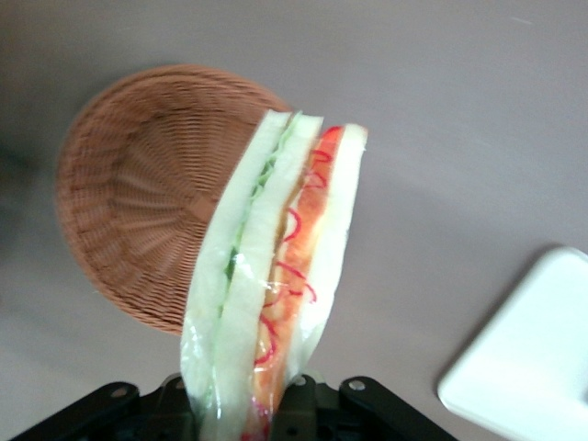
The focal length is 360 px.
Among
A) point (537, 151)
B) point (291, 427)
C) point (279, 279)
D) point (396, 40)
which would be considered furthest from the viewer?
point (537, 151)

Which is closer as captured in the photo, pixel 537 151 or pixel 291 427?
pixel 291 427

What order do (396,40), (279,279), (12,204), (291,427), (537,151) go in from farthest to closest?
(12,204)
(537,151)
(396,40)
(279,279)
(291,427)

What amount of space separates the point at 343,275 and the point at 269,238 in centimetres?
33.5

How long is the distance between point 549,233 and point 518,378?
0.663 feet

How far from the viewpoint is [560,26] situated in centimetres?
35.4

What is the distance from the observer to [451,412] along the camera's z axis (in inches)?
19.64

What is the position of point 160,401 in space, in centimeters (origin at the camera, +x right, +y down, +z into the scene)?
(-3.9, 5.0, 10.1)

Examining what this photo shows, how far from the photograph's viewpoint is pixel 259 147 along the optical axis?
147 mm

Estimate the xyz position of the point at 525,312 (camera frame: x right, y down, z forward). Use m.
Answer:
(0.289, 0.110, 0.445)

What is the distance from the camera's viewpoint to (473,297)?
0.446 metres

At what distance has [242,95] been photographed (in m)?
0.325

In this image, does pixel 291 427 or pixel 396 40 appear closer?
pixel 291 427

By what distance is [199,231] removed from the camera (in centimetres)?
41.5

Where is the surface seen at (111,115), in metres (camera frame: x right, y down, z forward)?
(-0.181, -0.107, 0.346)

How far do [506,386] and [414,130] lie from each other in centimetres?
36.8

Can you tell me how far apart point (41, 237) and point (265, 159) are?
1.401 ft

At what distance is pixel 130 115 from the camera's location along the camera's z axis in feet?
1.177

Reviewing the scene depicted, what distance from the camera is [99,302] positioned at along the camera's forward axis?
1.524 ft

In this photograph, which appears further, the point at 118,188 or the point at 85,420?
the point at 118,188

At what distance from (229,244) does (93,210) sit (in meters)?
0.341

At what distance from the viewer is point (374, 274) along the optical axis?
1.446 ft

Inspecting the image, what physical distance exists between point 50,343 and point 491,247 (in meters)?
0.591
